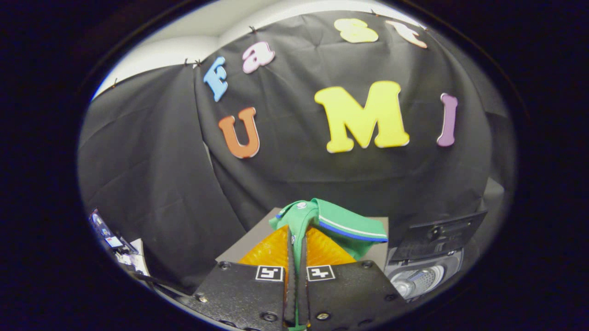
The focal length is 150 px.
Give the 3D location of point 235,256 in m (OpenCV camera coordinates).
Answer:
(-0.157, 0.253, 0.278)

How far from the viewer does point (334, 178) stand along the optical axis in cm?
68.0

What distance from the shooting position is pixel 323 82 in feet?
1.67

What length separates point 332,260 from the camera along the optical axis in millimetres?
78

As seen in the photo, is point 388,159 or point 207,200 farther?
point 207,200

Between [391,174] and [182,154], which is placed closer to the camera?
[391,174]

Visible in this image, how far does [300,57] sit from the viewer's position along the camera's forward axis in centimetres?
47.9

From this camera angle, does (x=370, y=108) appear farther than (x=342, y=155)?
No

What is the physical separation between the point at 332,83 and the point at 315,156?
37.8cm

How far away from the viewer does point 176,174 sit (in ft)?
2.16

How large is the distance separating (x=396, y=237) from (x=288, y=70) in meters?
1.23

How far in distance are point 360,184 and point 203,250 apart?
1107mm

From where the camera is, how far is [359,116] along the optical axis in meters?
0.53

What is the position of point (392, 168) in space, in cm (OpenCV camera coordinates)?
(41.6, 0.7, 56.6)

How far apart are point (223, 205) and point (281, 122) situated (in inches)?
30.11

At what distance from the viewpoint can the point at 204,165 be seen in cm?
83.6

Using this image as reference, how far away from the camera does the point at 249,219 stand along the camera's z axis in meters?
1.04
